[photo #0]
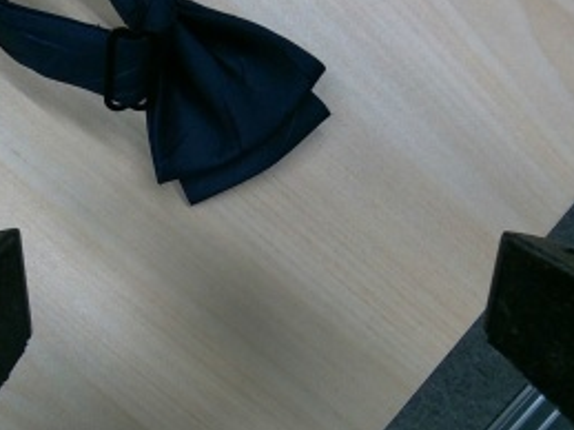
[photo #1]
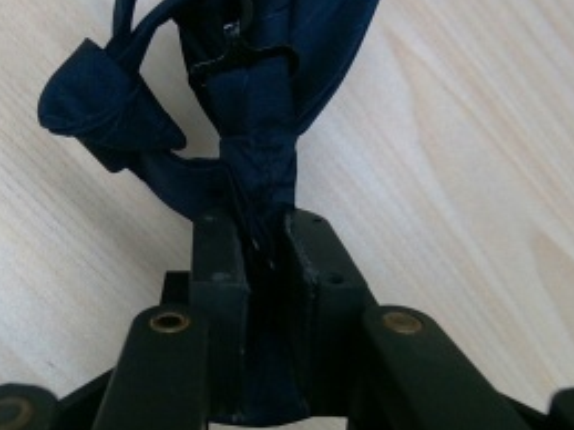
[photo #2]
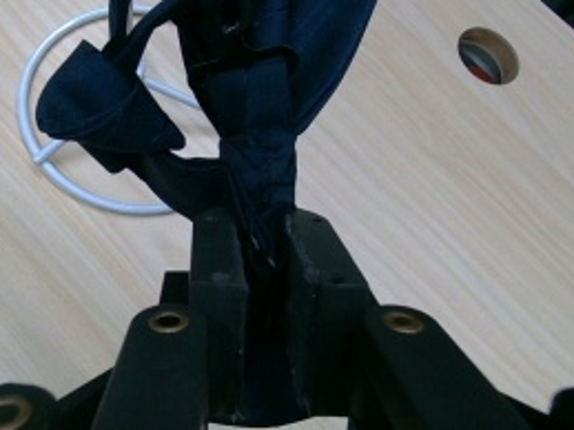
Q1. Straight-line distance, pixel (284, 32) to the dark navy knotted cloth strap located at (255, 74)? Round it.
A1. 1 centimeter.

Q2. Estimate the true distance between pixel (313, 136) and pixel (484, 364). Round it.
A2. 17 centimeters.

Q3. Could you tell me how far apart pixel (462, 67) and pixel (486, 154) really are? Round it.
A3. 7 centimeters.

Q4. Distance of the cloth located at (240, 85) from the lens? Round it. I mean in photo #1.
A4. 9 centimeters.

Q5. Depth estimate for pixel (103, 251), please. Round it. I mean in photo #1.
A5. 13 centimeters.

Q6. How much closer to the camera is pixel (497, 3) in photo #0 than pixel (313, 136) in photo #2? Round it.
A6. 14 centimeters.

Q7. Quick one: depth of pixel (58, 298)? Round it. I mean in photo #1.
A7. 13 centimeters.

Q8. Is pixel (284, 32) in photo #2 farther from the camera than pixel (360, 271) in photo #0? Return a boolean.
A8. False

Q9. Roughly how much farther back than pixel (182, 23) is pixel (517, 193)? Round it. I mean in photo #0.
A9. 4 centimeters.

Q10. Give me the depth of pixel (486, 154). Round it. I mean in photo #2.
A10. 35 centimeters.

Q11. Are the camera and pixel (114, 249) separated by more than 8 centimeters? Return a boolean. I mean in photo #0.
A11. True

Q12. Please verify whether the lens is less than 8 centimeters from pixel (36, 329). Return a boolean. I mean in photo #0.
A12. False

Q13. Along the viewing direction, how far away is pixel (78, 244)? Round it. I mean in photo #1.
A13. 13 centimeters.

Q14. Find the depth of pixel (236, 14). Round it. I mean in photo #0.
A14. 15 centimeters.

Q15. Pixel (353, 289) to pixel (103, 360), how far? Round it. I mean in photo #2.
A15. 19 centimeters.

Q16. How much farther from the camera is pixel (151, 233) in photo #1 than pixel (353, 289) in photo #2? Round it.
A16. 6 centimeters.

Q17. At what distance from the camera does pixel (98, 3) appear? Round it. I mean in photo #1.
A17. 13 centimeters.

